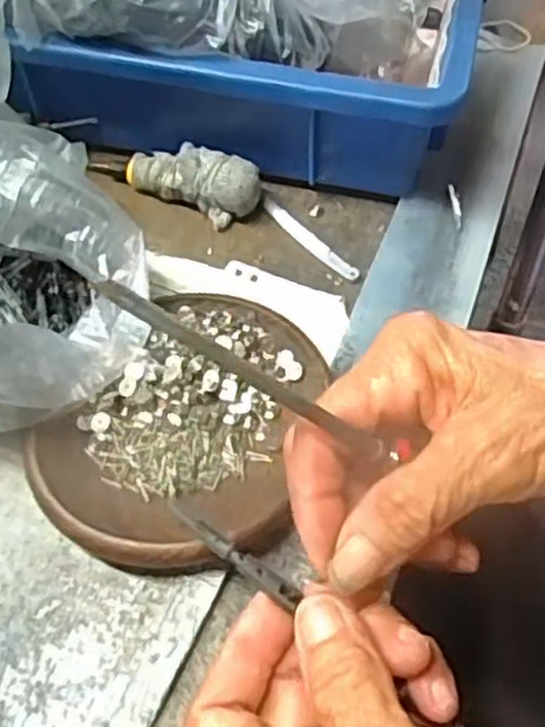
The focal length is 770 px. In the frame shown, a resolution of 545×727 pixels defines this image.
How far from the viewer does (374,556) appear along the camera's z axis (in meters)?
0.230

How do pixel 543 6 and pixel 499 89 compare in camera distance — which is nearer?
pixel 499 89

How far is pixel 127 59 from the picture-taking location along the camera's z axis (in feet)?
1.131

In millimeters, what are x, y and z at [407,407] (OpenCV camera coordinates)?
(41, 12, 232)

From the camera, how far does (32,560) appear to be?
0.982ft

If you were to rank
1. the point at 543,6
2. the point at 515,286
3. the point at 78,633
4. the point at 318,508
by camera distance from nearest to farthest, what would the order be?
the point at 318,508 < the point at 78,633 < the point at 543,6 < the point at 515,286

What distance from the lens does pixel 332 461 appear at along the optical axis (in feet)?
0.771

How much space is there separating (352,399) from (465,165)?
22.1cm

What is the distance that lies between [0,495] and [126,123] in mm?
198

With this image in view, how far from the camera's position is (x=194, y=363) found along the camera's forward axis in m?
0.317

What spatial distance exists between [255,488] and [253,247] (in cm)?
13.3

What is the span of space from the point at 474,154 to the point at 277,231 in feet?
0.396

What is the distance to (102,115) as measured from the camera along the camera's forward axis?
0.400 m

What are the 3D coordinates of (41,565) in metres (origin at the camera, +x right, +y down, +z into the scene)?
(-0.079, 0.068, 0.298)

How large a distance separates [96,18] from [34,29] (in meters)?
0.035

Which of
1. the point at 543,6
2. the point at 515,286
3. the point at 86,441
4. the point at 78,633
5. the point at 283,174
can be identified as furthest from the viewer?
the point at 515,286

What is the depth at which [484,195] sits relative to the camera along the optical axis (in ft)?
1.298

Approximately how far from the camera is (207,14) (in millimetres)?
326

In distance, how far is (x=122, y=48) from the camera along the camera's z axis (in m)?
0.348

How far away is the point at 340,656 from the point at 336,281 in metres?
0.188

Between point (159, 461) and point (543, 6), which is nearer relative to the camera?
point (159, 461)

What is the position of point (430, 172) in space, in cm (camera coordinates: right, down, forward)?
(8.5, -10.3, 39.6)
